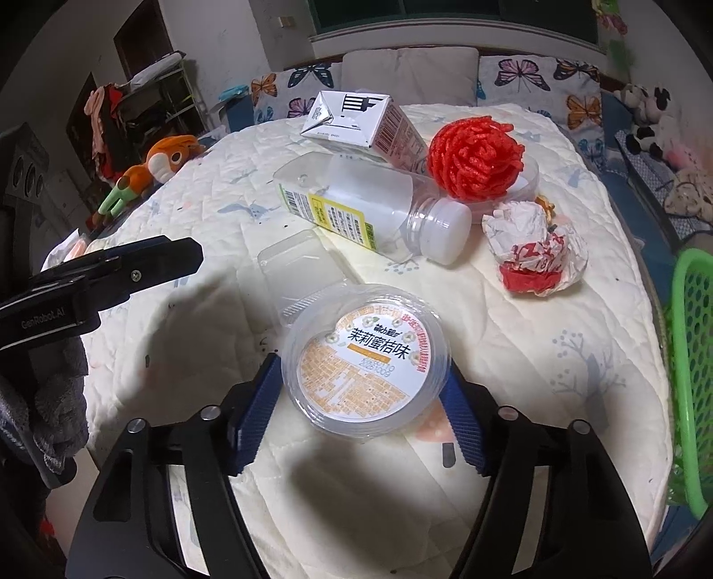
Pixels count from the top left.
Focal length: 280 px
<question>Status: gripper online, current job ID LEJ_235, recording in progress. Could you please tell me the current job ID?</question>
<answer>LEJ_235</answer>
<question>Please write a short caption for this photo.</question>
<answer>A robotic gripper holds a round labelled container above a quilted bed scattered with empty packaging.</answer>
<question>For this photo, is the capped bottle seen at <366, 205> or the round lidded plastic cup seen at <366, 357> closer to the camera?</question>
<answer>round lidded plastic cup</answer>
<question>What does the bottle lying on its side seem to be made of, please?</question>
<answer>Clear plastic</answer>
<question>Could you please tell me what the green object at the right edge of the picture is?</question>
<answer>It is a green plastic basket with an open slatted side.</answer>
